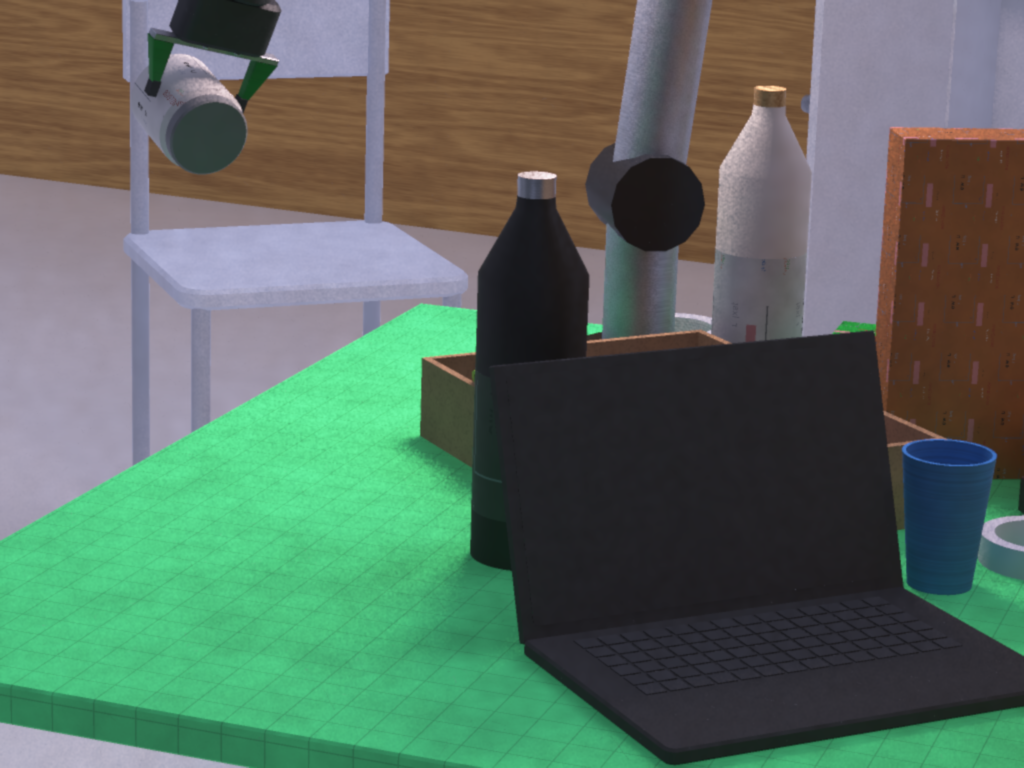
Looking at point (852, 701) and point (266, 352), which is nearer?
point (852, 701)

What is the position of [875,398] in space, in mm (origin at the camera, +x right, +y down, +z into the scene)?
(283, 11, 2089)

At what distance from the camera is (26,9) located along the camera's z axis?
679.4 centimetres

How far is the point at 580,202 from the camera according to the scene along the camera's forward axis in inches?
247.33

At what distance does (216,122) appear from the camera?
249.9cm

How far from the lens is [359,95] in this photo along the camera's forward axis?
645.8cm

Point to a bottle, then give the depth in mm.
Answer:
(762, 228), 2538 mm

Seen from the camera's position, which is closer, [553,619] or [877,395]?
[553,619]

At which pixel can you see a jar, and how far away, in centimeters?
(191, 116), 248.4 centimeters

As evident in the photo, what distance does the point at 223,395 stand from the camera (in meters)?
4.98

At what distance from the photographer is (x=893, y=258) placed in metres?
2.36

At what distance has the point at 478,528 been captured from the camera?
2.14 metres

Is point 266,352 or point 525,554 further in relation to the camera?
point 266,352

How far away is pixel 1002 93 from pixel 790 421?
2277 mm

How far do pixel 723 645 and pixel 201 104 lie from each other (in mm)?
825

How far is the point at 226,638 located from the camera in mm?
1966

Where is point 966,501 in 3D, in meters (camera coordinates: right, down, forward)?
(0.352, 0.091, 2.079)

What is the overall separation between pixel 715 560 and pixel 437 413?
0.49m

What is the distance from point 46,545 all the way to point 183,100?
52.2 cm
